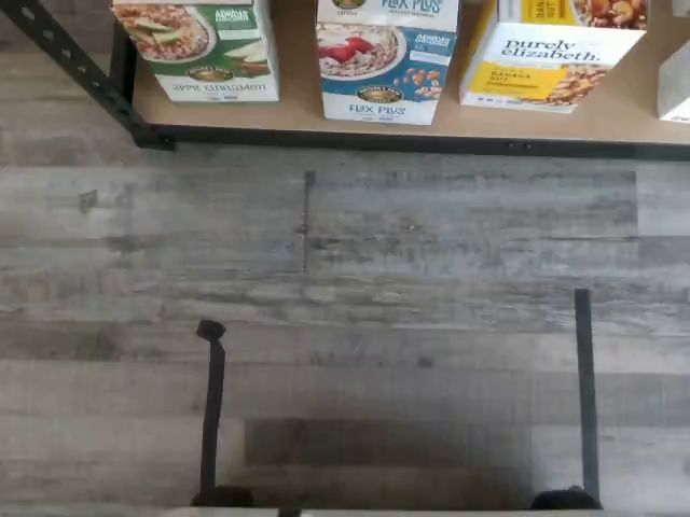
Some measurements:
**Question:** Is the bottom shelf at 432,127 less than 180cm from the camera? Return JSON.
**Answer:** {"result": true}

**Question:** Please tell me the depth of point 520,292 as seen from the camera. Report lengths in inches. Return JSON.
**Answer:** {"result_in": 32.2}

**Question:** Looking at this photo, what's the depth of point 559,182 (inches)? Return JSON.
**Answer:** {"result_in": 32.8}

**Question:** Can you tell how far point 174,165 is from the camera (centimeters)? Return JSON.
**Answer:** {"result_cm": 84.3}

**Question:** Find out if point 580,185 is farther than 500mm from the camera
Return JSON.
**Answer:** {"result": true}

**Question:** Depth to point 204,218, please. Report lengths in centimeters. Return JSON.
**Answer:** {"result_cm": 83.5}

